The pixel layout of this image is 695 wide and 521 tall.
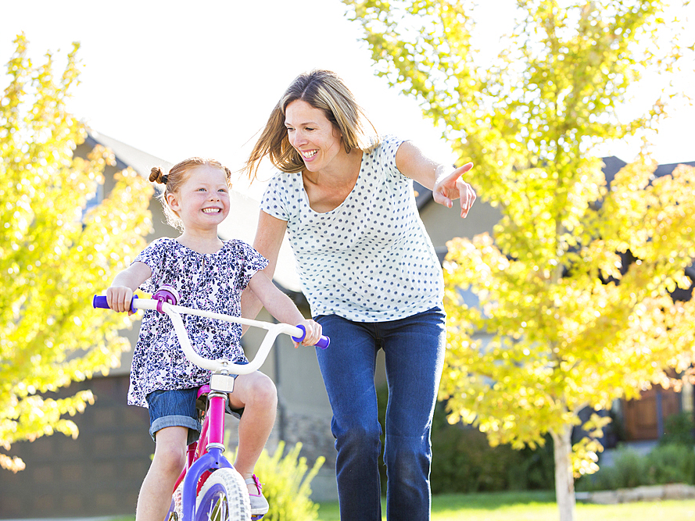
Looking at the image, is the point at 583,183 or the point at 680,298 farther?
the point at 680,298

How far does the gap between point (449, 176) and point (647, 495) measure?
39.0ft

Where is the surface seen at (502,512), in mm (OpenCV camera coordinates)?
(2193, 3577, 11169)

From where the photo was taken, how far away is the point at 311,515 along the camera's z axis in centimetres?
793

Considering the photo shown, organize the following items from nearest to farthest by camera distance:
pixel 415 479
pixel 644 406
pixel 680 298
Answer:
pixel 415 479
pixel 680 298
pixel 644 406

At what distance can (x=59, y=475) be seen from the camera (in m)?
13.7

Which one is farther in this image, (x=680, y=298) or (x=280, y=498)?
(x=680, y=298)

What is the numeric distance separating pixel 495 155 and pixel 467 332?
5.98 ft

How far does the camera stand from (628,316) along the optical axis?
22.5 ft

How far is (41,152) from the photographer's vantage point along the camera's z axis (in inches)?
344

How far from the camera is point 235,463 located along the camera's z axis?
314cm

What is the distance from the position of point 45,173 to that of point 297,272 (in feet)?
19.7

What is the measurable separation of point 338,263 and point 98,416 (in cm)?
1135

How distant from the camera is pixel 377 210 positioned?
10.8 feet

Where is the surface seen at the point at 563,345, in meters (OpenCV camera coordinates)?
(1.90, 0.75, 6.92)

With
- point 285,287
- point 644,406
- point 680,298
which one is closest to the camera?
point 285,287

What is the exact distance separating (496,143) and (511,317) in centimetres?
157

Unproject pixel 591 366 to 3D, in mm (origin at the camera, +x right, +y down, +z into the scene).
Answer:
(2154, 939, 6950)

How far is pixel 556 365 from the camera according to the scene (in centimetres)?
704

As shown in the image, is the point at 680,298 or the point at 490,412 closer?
the point at 490,412

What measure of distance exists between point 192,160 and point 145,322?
0.71 meters

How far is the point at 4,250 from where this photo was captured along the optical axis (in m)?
8.39

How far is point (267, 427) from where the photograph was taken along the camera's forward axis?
3058 mm
